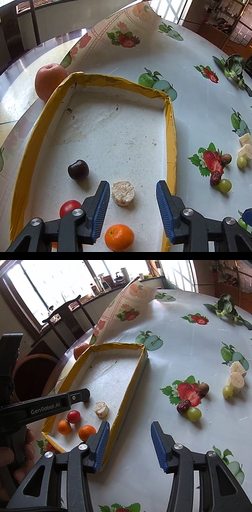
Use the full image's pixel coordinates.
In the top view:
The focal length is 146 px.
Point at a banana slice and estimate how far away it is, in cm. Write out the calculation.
Pixel: (123, 193)
Endpoints: (123, 180), (123, 206)
Size in the image = 206 - 180 = 26 px
Actual size ≈ 3.4 cm
Distance from the camera = focal length · actual size / size in the image = 146 · 3.4 / 26 = 19.1 cm
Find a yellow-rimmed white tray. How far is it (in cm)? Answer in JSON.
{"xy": [171, 143], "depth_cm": 20.6}
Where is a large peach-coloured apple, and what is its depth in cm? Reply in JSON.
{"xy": [50, 81], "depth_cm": 20.1}
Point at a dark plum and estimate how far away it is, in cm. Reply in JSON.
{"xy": [78, 169], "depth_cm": 17.4}
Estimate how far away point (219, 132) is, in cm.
28.8
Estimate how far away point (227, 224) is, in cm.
5.9
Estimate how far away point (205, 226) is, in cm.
6.1
